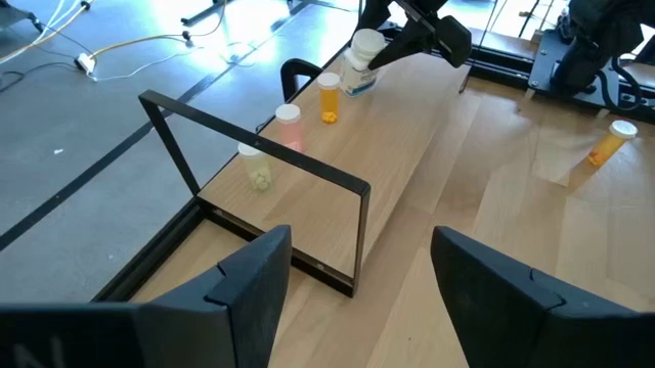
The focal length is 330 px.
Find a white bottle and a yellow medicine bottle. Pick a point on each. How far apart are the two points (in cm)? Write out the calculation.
White bottle: at (366, 45), depth ≈ 41.2 cm
Yellow medicine bottle: at (621, 133), depth ≈ 40.1 cm
Offset in the image plane ≈ 33.0 cm
Depth offset = 41.2 - 40.1 = 1.1 cm
Distance = √(offset in the image plane² + depth offset²) = √(33.0² + 1.1²) = 33.0 cm
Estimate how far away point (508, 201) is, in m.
0.414
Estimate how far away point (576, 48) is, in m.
0.494
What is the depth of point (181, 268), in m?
0.362
